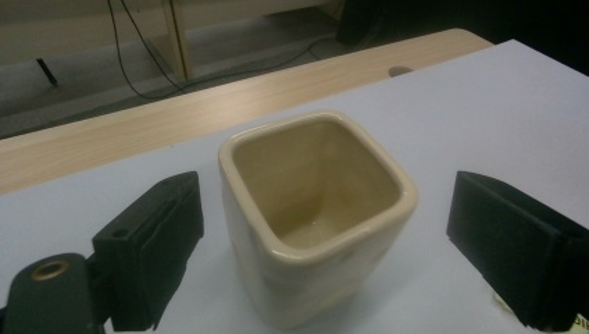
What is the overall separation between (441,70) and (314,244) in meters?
0.347

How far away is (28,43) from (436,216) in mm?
1370

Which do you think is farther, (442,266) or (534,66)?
(534,66)

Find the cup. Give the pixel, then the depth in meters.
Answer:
(316, 215), 0.245 meters

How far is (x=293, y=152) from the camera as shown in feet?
0.612

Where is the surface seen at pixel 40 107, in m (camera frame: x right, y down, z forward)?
(-1.079, -0.252, 1.270)

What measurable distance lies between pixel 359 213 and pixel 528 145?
0.271 metres

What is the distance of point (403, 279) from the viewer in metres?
0.228

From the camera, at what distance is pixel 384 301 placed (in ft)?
0.705

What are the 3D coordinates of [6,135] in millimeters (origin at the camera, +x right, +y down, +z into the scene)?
(-1119, -122, 1161)

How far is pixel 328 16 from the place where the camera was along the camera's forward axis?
212.3cm

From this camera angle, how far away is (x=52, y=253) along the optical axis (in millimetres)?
214

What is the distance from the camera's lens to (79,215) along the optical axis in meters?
0.235

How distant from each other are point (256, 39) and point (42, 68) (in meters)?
1.089

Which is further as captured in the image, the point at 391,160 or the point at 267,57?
the point at 267,57

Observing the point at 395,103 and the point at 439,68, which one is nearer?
the point at 395,103

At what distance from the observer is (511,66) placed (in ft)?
1.540

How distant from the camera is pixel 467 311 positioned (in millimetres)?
216
